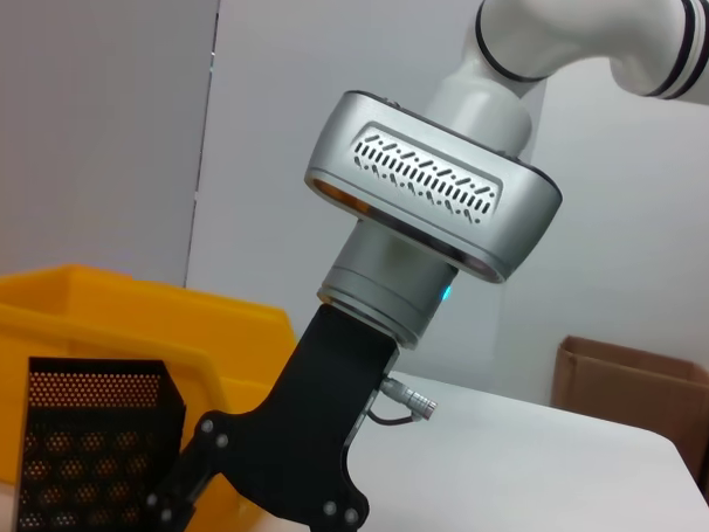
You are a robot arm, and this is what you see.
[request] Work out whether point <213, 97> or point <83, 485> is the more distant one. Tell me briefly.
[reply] Of point <213, 97> and point <83, 485>, the one sitting further away is point <213, 97>.
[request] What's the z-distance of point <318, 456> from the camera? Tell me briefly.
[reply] Point <318, 456> sits 31.2 cm from the camera.
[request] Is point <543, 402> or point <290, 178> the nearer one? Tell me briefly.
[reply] For point <543, 402> versus point <290, 178>, closer to the camera is point <290, 178>.
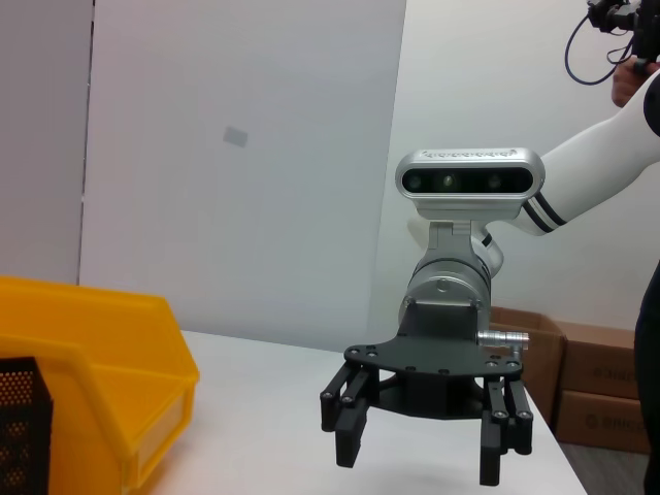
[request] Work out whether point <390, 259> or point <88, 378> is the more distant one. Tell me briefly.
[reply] Of point <390, 259> and point <88, 378>, the one sitting further away is point <390, 259>.
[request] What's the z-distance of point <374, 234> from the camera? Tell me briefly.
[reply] Point <374, 234> sits 83.2 cm from the camera.
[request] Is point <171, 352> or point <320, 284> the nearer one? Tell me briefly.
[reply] For point <171, 352> versus point <320, 284>, closer to the camera is point <171, 352>.
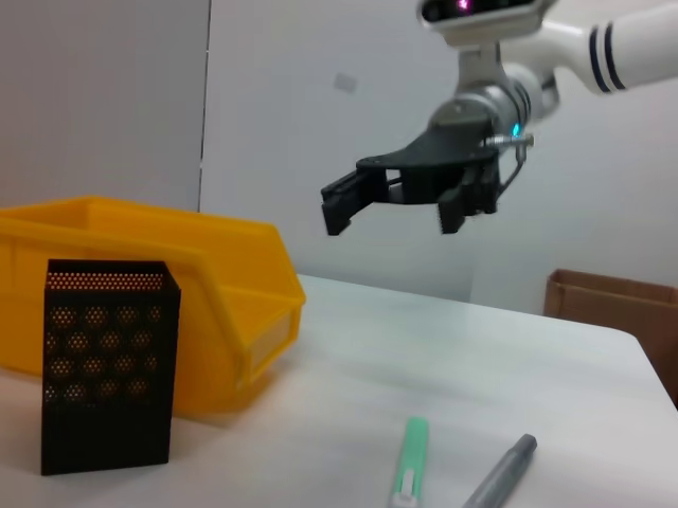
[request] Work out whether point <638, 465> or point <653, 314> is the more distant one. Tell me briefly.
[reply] Of point <638, 465> and point <653, 314>, the one sitting further away is point <653, 314>.
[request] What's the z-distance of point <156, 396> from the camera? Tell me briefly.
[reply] Point <156, 396> sits 38.2 cm from the camera.
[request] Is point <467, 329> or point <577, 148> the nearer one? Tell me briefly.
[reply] For point <467, 329> versus point <577, 148>, closer to the camera is point <467, 329>.
